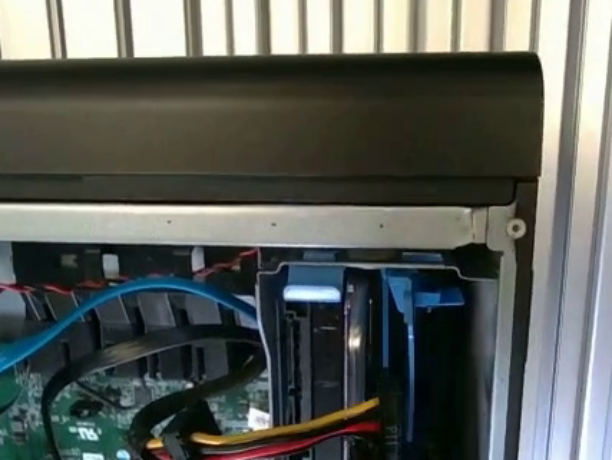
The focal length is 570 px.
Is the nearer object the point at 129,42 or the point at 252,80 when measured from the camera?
the point at 252,80

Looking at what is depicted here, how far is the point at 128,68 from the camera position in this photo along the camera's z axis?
0.497 ft

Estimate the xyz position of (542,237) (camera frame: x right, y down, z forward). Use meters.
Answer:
(0.132, 0.004, 0.305)

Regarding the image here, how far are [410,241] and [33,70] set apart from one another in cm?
11.0

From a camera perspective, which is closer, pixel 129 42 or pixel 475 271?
pixel 475 271

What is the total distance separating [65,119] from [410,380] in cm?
13.2

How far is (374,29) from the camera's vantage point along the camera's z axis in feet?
0.974

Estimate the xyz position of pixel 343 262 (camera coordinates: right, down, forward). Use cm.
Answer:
(1.1, 0.9, 16.0)

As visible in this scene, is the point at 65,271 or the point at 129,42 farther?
the point at 129,42

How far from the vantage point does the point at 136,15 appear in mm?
317

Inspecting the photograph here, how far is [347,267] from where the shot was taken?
0.162 metres

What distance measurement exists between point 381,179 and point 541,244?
20.2 cm

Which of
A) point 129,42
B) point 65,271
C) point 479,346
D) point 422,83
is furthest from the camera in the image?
point 129,42

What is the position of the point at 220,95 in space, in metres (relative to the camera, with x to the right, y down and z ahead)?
(-0.021, -0.034, 0.144)

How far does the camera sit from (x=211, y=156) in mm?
146

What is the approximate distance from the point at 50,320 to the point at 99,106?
0.445 feet

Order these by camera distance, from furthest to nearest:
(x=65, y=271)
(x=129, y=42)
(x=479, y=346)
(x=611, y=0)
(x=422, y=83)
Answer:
(x=129, y=42), (x=611, y=0), (x=65, y=271), (x=479, y=346), (x=422, y=83)

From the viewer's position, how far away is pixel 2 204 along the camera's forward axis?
0.160 metres

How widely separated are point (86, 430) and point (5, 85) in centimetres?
25.4

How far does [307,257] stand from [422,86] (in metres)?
0.061

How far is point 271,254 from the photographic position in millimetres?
169

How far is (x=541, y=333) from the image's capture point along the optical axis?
313mm

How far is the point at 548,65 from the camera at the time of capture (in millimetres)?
286
